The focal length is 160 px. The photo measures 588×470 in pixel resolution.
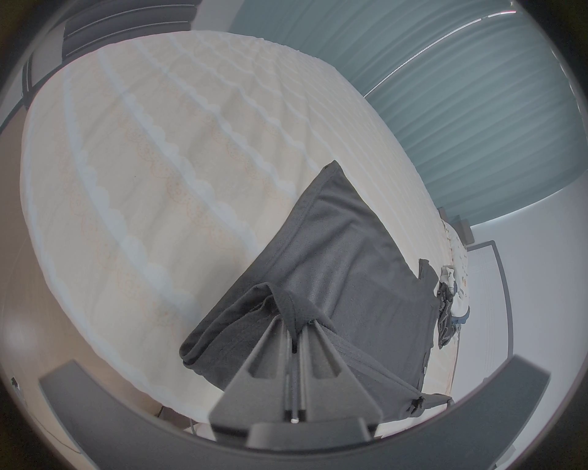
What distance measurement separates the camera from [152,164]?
0.107 m

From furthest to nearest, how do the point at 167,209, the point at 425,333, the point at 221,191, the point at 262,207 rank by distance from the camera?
the point at 425,333, the point at 262,207, the point at 221,191, the point at 167,209

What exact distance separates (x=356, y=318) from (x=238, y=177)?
0.222m

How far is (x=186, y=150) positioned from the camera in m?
0.128

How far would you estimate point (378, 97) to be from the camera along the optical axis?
94.2 centimetres

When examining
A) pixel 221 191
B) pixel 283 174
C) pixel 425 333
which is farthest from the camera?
pixel 425 333

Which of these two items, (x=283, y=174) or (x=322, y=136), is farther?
(x=322, y=136)

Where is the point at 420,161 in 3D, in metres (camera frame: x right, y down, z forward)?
(1.142, -0.663, 1.127)

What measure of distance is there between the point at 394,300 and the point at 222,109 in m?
0.410

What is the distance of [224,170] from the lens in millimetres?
148

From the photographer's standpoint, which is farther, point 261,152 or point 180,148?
point 261,152

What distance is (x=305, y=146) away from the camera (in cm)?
23.1

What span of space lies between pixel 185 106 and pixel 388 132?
3.513ft

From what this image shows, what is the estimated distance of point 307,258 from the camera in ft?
0.548

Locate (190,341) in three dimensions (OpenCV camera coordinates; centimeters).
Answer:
(-7.5, 7.7, 8.9)

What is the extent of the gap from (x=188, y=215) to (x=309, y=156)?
0.615 feet

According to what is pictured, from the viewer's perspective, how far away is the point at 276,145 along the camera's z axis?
0.197 meters

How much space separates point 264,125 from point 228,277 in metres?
0.204

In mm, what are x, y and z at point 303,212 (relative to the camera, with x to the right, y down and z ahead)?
(11, -25, 181)

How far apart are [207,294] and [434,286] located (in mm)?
627

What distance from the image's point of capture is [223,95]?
171 millimetres

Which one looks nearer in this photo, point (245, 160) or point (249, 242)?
point (249, 242)

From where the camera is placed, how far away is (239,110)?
179 mm
